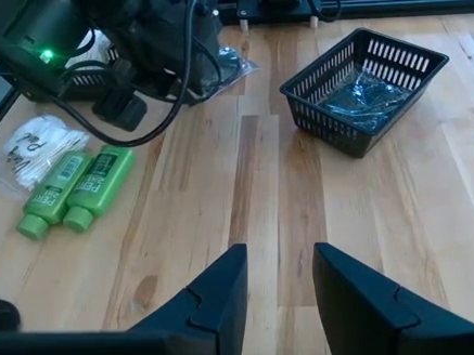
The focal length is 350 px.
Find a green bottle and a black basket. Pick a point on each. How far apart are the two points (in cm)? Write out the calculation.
Green bottle: at (89, 200), depth ~ 32.7 cm
Black basket: at (405, 64), depth ~ 40.2 cm
Difference in the image plane ~ 36.3 cm
Depth difference = 40.2 - 32.7 = 7.5 cm
Straight-line distance = sqrt(difference in the image plane**2 + depth difference**2) = sqrt(36.3**2 + 7.5**2) = 37.1 cm
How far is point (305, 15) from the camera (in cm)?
52.6
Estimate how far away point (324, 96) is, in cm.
40.4
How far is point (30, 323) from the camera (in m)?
0.282
